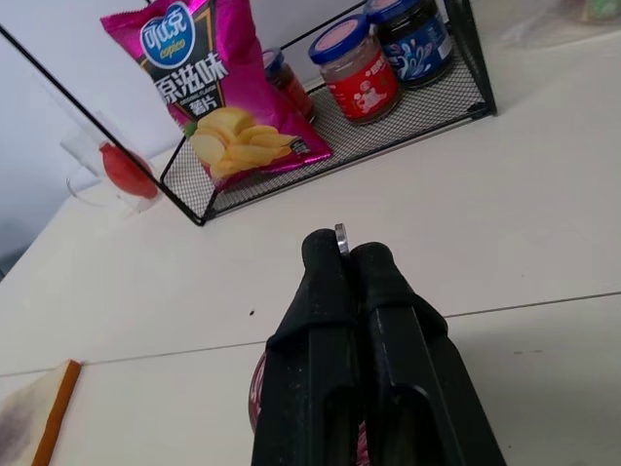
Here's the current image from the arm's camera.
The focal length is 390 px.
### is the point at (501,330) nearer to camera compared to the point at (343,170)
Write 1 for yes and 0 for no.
1

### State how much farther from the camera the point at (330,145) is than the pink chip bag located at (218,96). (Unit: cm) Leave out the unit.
5.8

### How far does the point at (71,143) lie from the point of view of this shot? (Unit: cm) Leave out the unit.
46.5

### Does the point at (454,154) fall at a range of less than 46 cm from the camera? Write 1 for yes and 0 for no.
1

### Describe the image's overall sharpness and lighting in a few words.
Slightly soft, with dim indoor lighting

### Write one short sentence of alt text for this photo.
A black gripper reaches over a white table toward a wire basket holding a bag of chips and some jars.

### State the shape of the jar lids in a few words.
Round and flat

